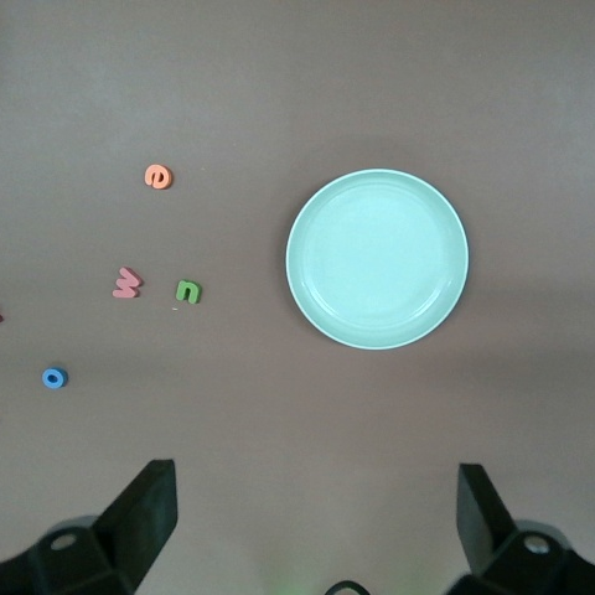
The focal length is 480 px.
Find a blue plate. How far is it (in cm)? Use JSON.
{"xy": [378, 244], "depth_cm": 53.8}
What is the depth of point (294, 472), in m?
0.611
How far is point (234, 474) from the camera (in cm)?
61.1
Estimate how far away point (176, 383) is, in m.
0.581
